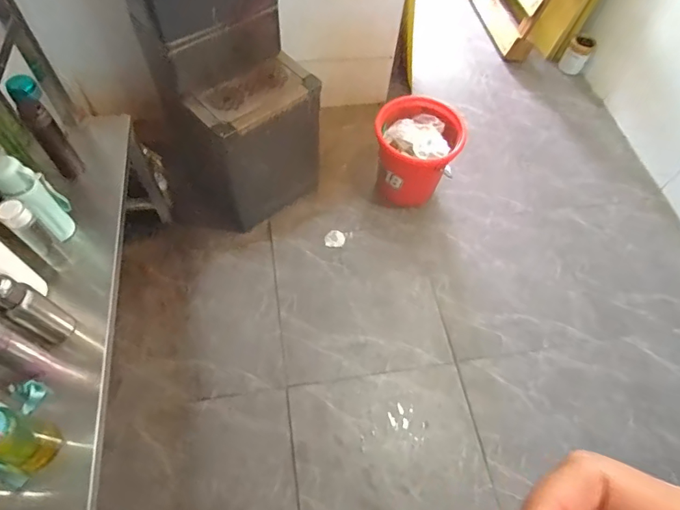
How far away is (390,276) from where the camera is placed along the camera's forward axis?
1698 millimetres

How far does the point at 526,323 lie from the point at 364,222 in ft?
2.386

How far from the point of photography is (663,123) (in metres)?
1.930

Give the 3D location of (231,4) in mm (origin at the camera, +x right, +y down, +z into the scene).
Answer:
(-331, -763, 1332)

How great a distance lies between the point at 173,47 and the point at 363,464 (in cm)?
142.0

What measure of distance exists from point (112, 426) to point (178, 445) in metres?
0.218

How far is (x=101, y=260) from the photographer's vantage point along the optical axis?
3.567 feet

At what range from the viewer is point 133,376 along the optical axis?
56.88 inches

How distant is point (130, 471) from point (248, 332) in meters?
0.541

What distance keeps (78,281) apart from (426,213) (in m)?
1.266

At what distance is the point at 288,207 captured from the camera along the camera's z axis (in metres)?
1.818

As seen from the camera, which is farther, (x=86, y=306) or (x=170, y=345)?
(x=170, y=345)

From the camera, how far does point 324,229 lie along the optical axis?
5.895 feet

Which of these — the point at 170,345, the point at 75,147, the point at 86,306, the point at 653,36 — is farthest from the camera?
the point at 653,36

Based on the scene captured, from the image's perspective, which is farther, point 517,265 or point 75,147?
point 517,265

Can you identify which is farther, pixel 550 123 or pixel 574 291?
pixel 550 123

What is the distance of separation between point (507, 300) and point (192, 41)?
4.770 feet

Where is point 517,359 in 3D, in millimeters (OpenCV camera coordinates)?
(614, 362, 1518)

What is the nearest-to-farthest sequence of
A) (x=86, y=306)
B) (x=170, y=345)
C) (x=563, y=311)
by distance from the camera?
(x=86, y=306) → (x=170, y=345) → (x=563, y=311)

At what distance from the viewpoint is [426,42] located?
2420 millimetres

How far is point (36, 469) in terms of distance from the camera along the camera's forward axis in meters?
0.857

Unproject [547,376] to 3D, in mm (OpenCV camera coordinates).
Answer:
(701, 413, 1483)

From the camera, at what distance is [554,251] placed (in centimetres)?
178.3
